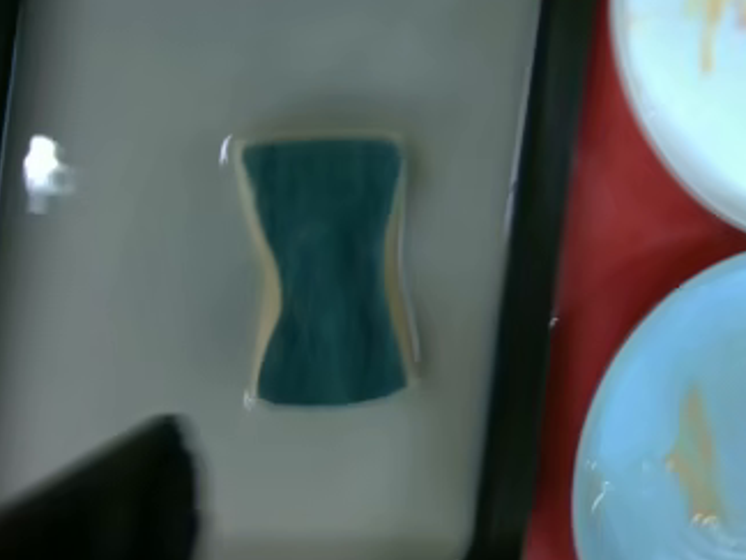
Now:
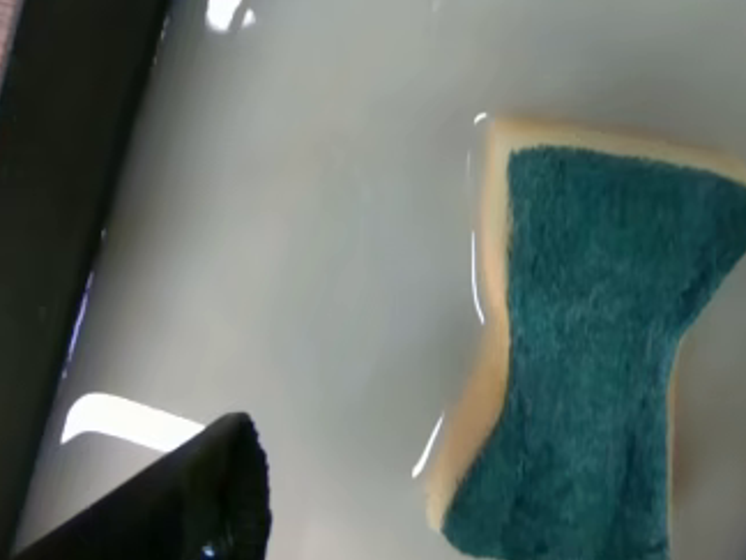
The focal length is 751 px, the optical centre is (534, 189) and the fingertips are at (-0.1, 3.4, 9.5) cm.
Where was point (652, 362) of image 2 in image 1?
[364, 259]
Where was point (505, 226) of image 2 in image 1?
[250, 196]
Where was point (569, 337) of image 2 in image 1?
[303, 253]
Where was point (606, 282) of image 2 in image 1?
[314, 215]
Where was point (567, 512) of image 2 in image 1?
[331, 365]
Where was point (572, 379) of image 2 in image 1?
[311, 279]
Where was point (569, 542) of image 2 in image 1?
[336, 384]
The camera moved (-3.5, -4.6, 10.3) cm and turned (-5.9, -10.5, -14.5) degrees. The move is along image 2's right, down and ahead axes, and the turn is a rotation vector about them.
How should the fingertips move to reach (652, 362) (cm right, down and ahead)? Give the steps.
Match in image 1: (364, 259)
Lens distortion: small
Corrected for the turn = (364, 259) rotated by (5.9, 10.5, 14.5) degrees = (501, 155)
Disparity in y = 155 - 362 = -207 px
Pixels from centre = 155 - 189 = -34 px
Depth = (focal length × move down - pixels from centre × move ahead) / disparity = (751 × (-4.6) - (-34) × 10.3) / (-207) = (-3454.6 - (-350.2)) / (-207) = -3104.4 / (-207) = 15.0 cm
Right of the camera = (x - centre x) × depth / focal length = (652 - 534) × 15.0 / 751 = 2.4 cm
Down from the camera = (y - centre y) × depth / focal length = (362 - 189) × 15.0 / 751 = 3.5 cm
From the fingertips = (right, down, depth) - fingertips = (2.4, 3.5, 15.0) - (-0.1, 3.4, 9.5) = (2.5, 0.1, 5.5) cm
Between the fingers? no
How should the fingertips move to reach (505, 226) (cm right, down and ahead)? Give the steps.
Match in image 1: (250, 196)
Lens distortion: small
Corrected for the turn = (250, 196) rotated by (5.9, 10.5, 14.5) degrees = (412, 69)
Disparity in y = 69 - 226 = -157 px
Pixels from centre = 69 - 189 = -120 px
Depth = (focal length × move down - pixels from centre × move ahead) / disparity = (751 × (-4.6) - (-120) × 10.3) / (-157) = (-3454.6 - (-1236)) / (-157) = -2218.6 / (-157) = 14.1 cm
Right of the camera = (x - centre x) × depth / focal length = (505 - 534) × 14.1 / 751 = -0.5 cm
Down from the camera = (y - centre y) × depth / focal length = (226 - 189) × 14.1 / 751 = 0.7 cm
From the fingertips = (right, down, depth) - fingertips = (-0.5, 0.7, 14.1) - (-0.1, 3.4, 9.5) = (-0.4, -2.7, 4.6) cm
Between the fingers? no
